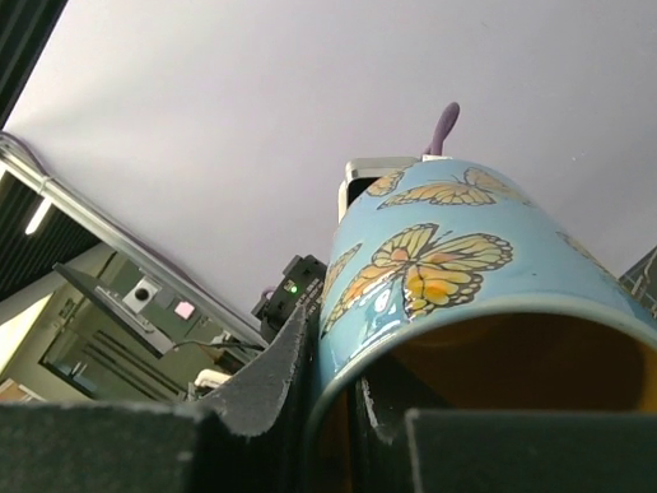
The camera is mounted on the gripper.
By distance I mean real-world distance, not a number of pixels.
**Question:** So how far is the point at (13,21) from the point at (282,222)? Roughly is fine. Say it as you would aloud.
**Answer:** three hundred seventeen centimetres

**Question:** Give me the range from the camera to the point at (208,50). Roughly is fine. Say it as you would aloud.
**Answer:** seventy-nine centimetres

**Question:** Which is farther from the spot the photo was taken from, the point at (57,381) or the point at (155,274)?
**Answer:** the point at (57,381)

**Question:** what is distance between the point at (155,274) and the point at (208,50)
Roughly is fine. Say it as you would aloud.
**Answer:** thirty-nine centimetres

**Question:** Estimate the real-world distance between the point at (573,180) and the point at (624,60). Roughly is fine. Say it as you would aloud.
**Answer:** eighteen centimetres

**Question:** Please determine whether the point at (624,60) is closer to the camera than the point at (13,21).
**Answer:** yes

**Question:** Give me the depth of the point at (282,222). Roughly is fine. Say it as you would aloud.
**Answer:** eighty-six centimetres

**Question:** please estimate depth for the point at (573,180)
Roughly is fine. Say it as you would aloud.
**Answer:** seventy-seven centimetres

